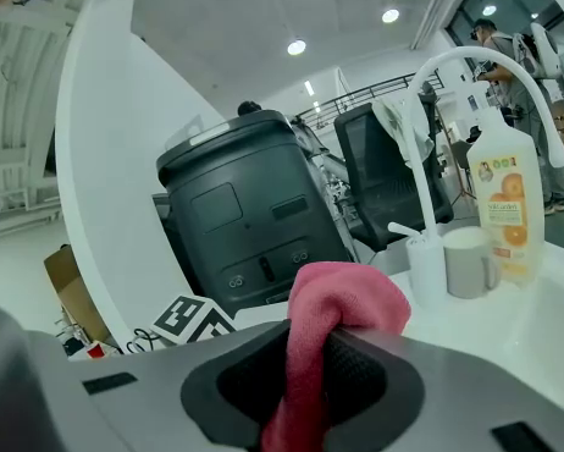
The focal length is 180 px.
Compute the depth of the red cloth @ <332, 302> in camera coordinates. 0.089 m.
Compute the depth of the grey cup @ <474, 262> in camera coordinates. 0.173 m.
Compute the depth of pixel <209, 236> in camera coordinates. 0.602 m.
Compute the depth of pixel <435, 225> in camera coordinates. 0.211 m.
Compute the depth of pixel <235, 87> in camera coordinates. 4.692 m.
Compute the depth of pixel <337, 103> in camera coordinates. 4.716 m.
